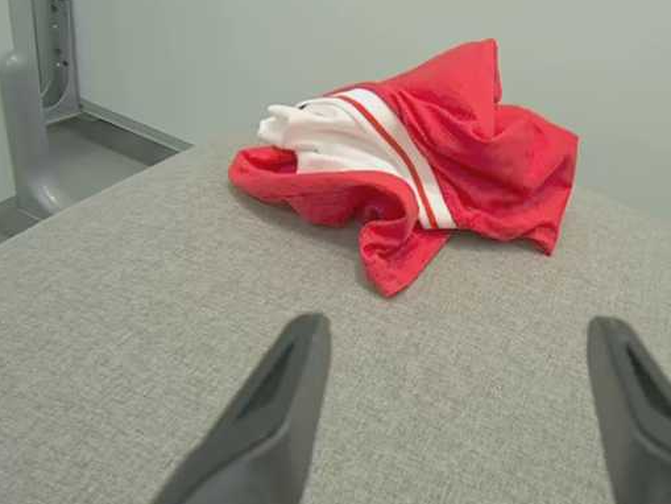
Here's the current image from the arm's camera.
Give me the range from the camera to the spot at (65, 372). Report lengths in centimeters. 24.8 cm
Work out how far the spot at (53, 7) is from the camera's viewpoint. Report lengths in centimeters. 101.3 cm
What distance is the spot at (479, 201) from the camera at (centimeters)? 33.5 cm
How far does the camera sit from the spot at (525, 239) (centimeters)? 35.2 cm
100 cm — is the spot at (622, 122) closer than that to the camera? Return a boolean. True
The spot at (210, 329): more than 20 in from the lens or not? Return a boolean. False
